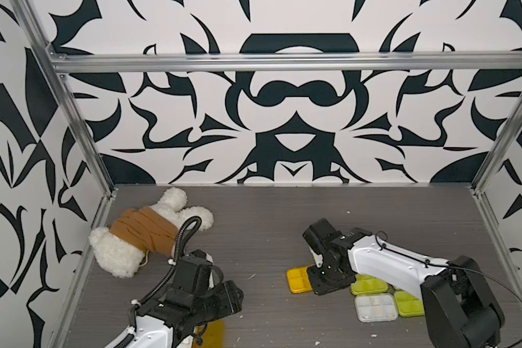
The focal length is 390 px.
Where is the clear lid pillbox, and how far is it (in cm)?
(369, 308), 96.1 cm
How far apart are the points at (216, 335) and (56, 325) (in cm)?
42.0
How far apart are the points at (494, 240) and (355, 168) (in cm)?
45.9
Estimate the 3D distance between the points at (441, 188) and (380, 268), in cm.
72.4
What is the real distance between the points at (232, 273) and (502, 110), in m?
0.86
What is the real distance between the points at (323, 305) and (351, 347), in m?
0.12
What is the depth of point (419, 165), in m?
1.24
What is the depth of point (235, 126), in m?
1.12
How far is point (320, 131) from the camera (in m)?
1.13
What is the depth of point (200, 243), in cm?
109.7
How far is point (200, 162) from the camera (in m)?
1.21
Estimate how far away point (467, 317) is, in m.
0.54
